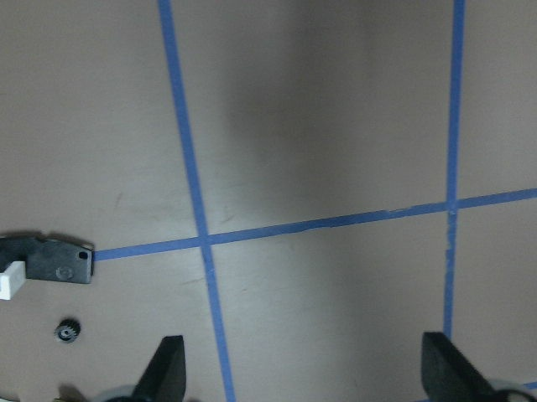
**How far is the small black ridged bearing gear from where the picture was taken, in mm?**
379

**teleop here, will the small black ridged bearing gear fit between the pads at 40 mm open?**
Yes.

